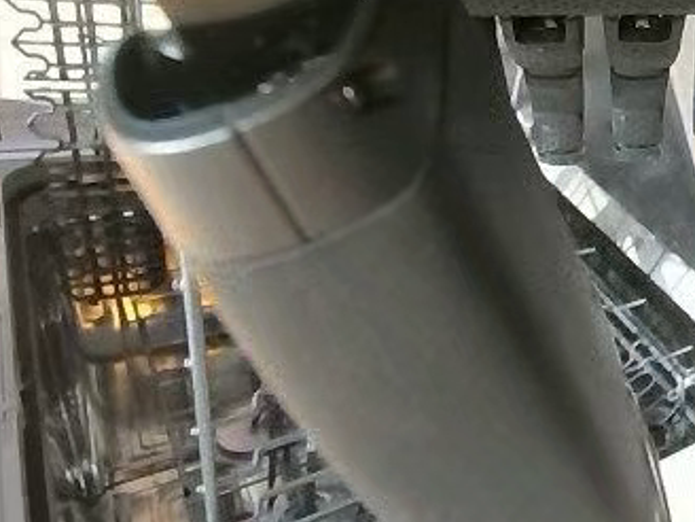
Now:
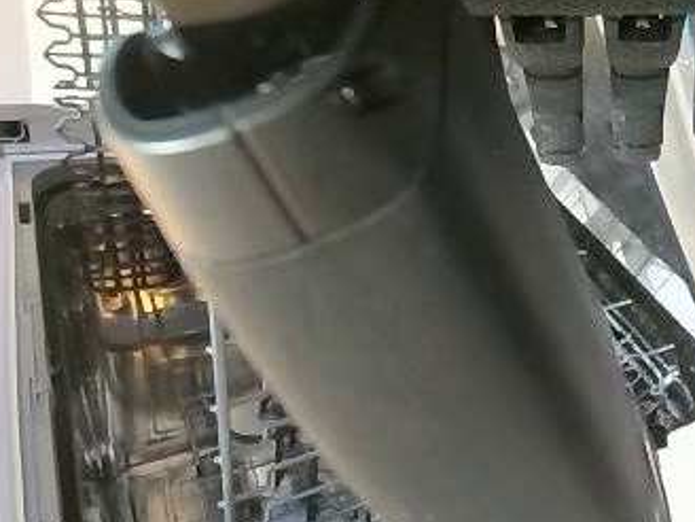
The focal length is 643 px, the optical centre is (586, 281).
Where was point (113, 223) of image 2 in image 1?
[91, 226]
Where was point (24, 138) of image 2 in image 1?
out of view
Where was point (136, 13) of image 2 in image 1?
out of view
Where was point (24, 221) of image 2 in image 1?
out of view
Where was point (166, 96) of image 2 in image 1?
on the gripper
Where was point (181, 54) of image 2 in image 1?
on the gripper
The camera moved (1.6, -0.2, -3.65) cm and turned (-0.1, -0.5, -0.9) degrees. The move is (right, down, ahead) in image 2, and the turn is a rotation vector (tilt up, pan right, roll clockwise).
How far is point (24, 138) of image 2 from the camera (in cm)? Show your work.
Match in image 1: out of view, so can't triangulate
Estimated depth ≈ 60.3 cm
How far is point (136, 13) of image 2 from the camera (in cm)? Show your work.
Match in image 1: out of view, so can't triangulate
Estimated depth ≈ 61.6 cm
